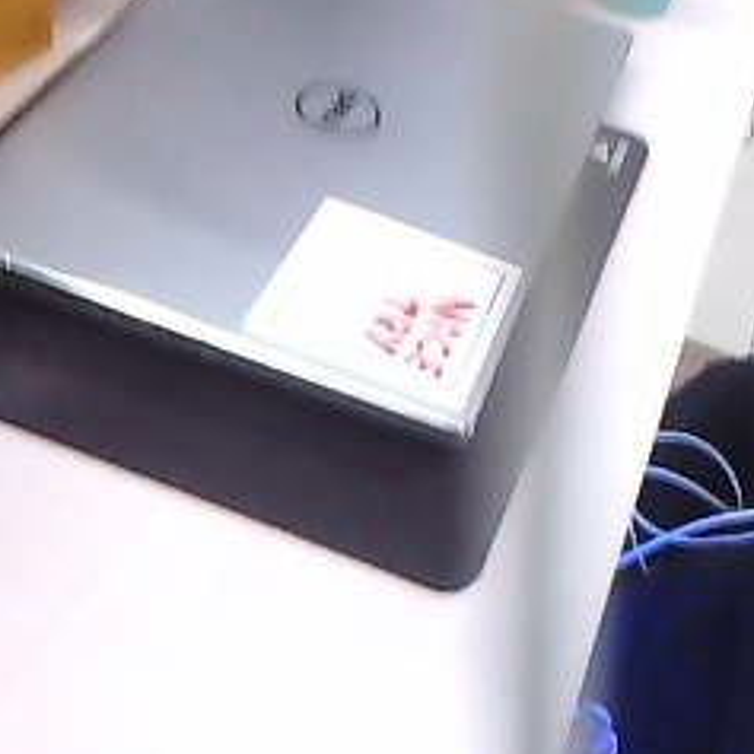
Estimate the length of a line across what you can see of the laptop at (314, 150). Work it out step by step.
True span: about 23.2 cm
Edge pixels: (81, 60), (553, 244)
Span in the image = sqrt((553 - 81)^2 + (244 - 60)^2) = 507 px
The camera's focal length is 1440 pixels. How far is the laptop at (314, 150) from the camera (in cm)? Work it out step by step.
Distance = focal length * true span / span in the image = 1440 * 23.2 / 507 = 65.9 cm
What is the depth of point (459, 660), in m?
0.489
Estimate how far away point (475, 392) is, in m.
0.557
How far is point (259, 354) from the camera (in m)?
0.550
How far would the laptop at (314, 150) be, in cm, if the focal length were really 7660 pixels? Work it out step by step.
Distance = focal length * true span / span in the image = 7660 * 23.2 / 507 = 350.5 cm
